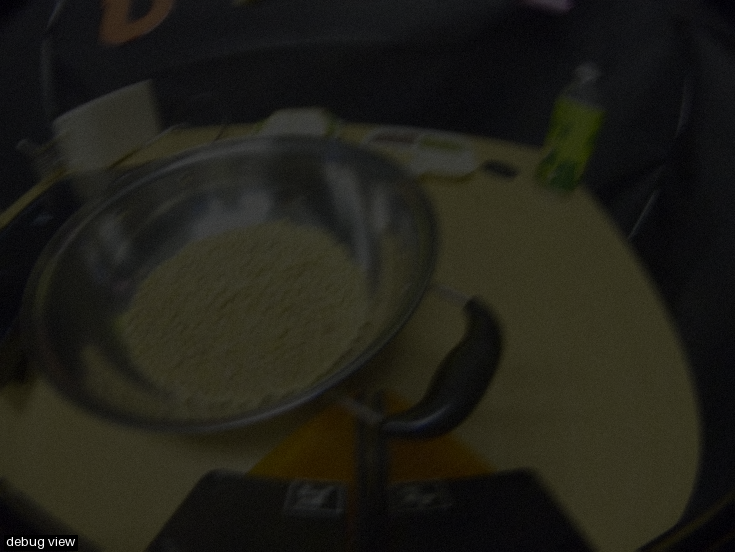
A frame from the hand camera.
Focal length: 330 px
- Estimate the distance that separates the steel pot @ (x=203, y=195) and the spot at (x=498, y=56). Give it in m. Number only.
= 0.650
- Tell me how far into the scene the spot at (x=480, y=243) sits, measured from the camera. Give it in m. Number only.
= 0.284
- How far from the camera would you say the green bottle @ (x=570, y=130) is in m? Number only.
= 0.284
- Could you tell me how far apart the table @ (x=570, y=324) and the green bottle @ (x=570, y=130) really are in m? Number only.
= 0.262
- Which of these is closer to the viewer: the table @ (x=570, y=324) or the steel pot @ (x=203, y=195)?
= table
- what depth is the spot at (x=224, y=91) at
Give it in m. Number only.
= 0.589
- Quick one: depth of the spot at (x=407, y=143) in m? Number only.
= 0.442
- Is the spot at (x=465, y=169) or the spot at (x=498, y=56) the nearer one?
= spot at (x=465, y=169)
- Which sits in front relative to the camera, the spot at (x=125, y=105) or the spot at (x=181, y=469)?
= spot at (x=181, y=469)
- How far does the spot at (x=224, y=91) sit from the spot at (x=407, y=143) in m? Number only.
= 0.509
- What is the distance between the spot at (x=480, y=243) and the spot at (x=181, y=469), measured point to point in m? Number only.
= 0.309
